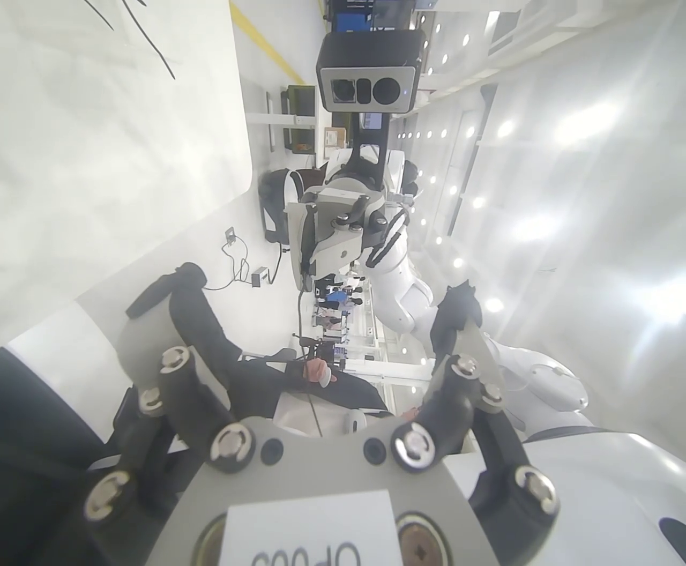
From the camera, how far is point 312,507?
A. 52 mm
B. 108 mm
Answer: A.
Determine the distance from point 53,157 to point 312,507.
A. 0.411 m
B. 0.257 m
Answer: B.
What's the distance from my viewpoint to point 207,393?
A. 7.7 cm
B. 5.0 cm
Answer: A.
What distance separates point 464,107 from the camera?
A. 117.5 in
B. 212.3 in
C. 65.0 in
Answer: B.
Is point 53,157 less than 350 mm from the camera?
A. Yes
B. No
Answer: A.
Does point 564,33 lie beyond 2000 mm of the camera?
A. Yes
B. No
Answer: A.
